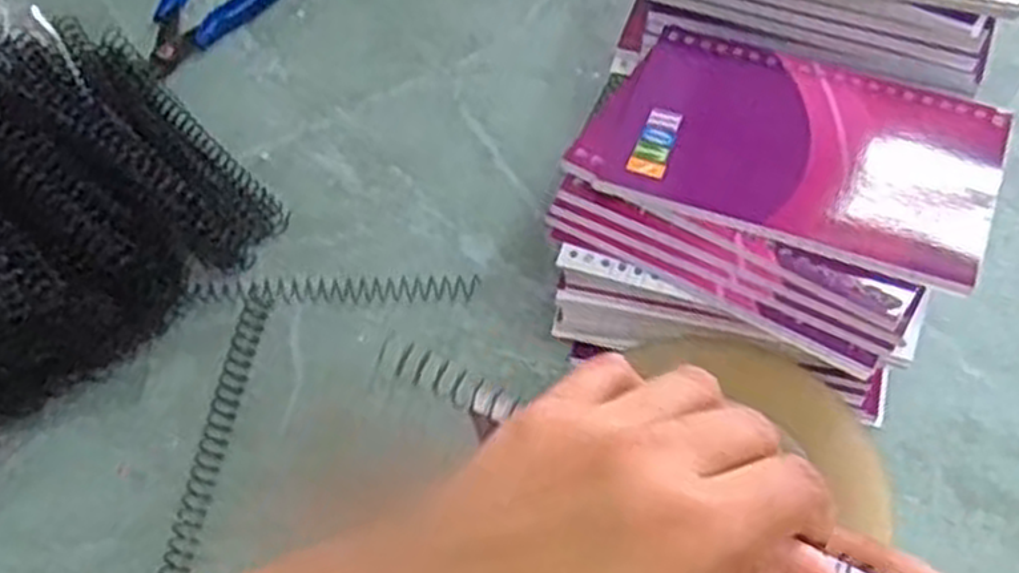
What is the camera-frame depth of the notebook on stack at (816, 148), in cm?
36.6
